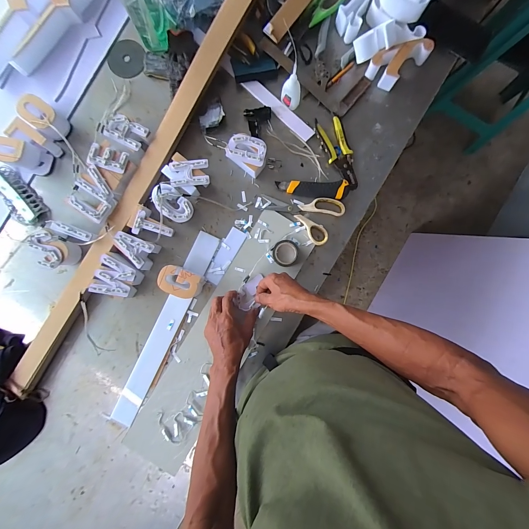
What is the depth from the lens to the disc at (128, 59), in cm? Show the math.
Edge pixels: (125, 39), (125, 79)
Actual span across the view ≈ 9.3 cm
Apparent span = 79 - 39 = 40 px
Focal length ≈ 260 px
Distance = focal length · actual span / apparent span = 260 · 9.3 / 40 = 60.5 cm
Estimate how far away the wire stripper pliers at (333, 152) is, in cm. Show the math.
Edge pixels: (332, 118), (358, 184)
Actual span across the view ≈ 15.9 cm
Apparent span = √((358 - 332)² + (184 - 118)²) = 71 px
Distance = focal length · actual span / apparent span = 260 · 15.9 / 71 = 58.2 cm
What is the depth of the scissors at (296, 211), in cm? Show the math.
Edge pixels: (262, 195), (327, 240)
Actual span across the view ≈ 17.9 cm
Apparent span = √((327 - 262)² + (240 - 195)²) = 79 px
Distance = focal length · actual span / apparent span = 260 · 17.9 / 79 = 58.9 cm
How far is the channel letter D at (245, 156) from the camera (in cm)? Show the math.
Edge pixels: (230, 138), (265, 164)
Actual span across the view ≈ 9.7 cm
Apparent span = √((265 - 230)² + (164 - 138)²) = 44 px
Distance = focal length · actual span / apparent span = 260 · 9.7 / 44 = 57.3 cm
